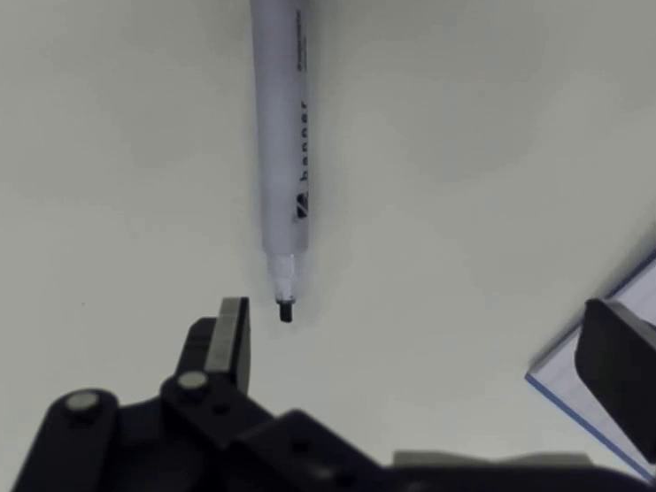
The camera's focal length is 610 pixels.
Check if the slim greyish-white marker near (281, 111) is closer to camera than the surface at (621, 330). Write 1 for yes and 0 for no.
0

Given the surface at (350, 119) and the surface at (392, 487), return the one farther from the camera.
the surface at (350, 119)

What is the distance between the camera and the surface at (123, 373)? Report lengths in metres. No need to be exact.
around 0.23 m

